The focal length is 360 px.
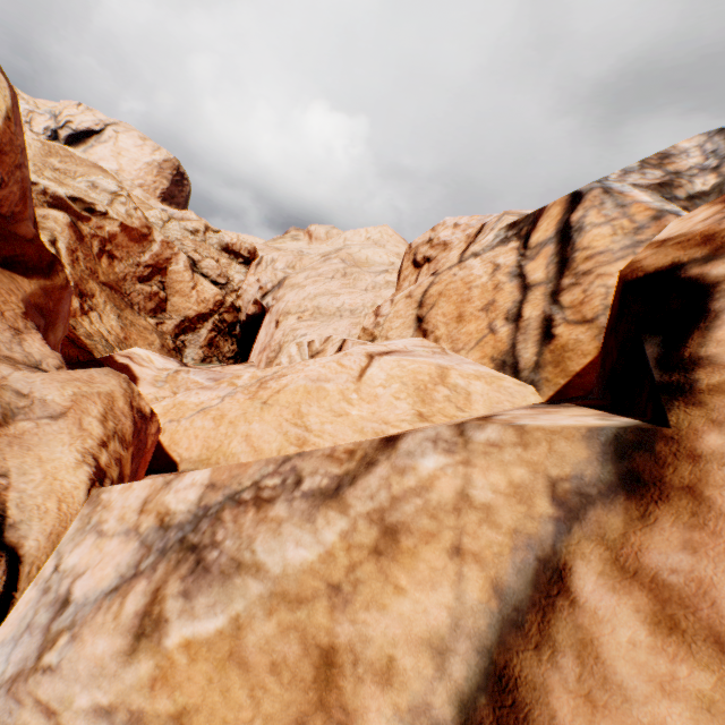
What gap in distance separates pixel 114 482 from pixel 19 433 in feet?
4.73

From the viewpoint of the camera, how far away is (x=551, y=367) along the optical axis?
8.83 meters

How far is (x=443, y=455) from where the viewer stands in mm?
3355

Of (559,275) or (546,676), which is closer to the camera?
(546,676)

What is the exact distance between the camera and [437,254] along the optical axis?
1772cm

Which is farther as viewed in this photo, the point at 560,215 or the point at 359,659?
the point at 560,215

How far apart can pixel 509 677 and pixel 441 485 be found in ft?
4.41

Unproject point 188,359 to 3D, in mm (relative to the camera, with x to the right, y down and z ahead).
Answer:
(-12142, -198, 25312)

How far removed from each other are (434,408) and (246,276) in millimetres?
23854

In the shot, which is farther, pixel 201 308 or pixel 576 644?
pixel 201 308

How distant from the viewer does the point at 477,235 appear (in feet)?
51.0

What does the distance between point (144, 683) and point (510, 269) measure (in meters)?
12.2

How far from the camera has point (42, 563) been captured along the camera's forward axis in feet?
14.2

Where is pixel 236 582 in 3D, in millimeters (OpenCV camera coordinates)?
(-1112, 1940, 3191)

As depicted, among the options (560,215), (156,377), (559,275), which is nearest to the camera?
(559,275)

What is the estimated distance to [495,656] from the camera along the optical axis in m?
2.57

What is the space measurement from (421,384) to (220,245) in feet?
81.5

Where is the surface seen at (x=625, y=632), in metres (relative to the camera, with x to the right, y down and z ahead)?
(1.61, 1.65, 2.21)

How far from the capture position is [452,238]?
17.7 m

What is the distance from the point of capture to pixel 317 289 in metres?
20.5

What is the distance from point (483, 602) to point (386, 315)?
13351mm

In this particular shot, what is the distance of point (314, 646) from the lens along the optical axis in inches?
115

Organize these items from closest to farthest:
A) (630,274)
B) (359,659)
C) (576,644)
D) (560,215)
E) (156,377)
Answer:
(576,644), (359,659), (630,274), (560,215), (156,377)
